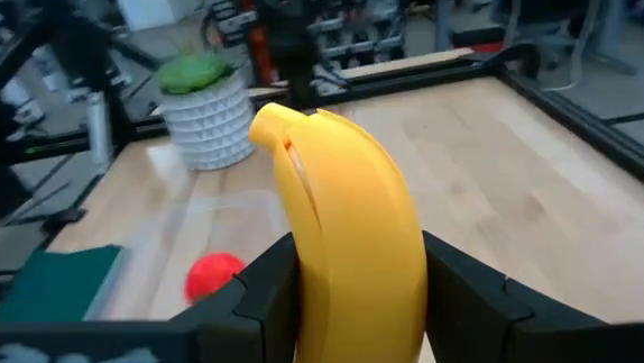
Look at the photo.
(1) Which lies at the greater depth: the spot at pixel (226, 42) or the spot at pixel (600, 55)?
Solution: spot at pixel (600, 55)
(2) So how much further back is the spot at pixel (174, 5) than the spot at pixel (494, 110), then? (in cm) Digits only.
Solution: 380.3
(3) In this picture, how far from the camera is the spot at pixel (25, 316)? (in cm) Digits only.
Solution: 36.3
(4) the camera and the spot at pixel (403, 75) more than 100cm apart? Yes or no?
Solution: no
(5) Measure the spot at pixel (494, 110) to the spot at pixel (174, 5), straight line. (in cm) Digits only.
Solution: 476.7
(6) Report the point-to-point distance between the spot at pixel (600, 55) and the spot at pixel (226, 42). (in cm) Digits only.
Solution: 312.5
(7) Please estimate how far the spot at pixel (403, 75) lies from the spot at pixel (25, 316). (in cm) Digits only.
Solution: 67.3
